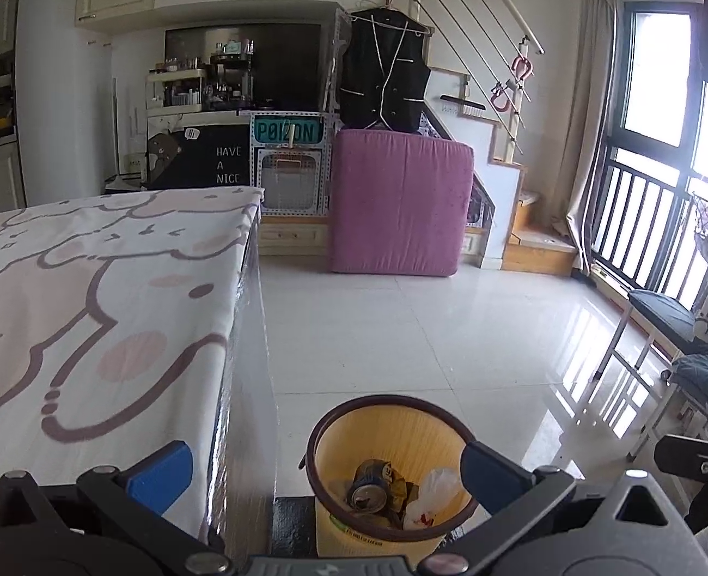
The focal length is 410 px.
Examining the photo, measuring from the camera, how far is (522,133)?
2.55m

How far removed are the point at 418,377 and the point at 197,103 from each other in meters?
1.79

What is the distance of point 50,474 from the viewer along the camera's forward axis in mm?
152

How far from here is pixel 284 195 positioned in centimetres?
212.9

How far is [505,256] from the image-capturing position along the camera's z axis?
2.46 m

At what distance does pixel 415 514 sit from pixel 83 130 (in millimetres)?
2431

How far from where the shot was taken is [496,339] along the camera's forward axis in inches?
69.31

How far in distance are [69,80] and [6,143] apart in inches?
22.63

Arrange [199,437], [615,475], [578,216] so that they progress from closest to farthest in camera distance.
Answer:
1. [199,437]
2. [615,475]
3. [578,216]

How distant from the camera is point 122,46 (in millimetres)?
1932

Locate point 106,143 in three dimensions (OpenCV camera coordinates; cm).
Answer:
(-150.8, -97.0, 209.6)

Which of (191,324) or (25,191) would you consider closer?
(191,324)

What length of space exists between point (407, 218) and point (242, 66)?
1223mm

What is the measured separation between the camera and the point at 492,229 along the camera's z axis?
237.8 centimetres

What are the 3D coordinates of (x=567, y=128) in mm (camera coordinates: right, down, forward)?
(1560, -1216, 2528)

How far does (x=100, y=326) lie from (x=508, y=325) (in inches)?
74.10

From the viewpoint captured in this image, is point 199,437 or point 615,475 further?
point 615,475

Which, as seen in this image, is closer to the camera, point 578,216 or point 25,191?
point 25,191

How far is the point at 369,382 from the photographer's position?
140.8 centimetres

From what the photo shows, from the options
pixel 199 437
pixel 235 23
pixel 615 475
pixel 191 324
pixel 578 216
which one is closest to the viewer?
pixel 199 437

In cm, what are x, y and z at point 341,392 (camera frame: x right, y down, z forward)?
(-4.2, 35.1, 134.3)

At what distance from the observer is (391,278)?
2.20 metres

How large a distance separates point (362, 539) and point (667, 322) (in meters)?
1.47
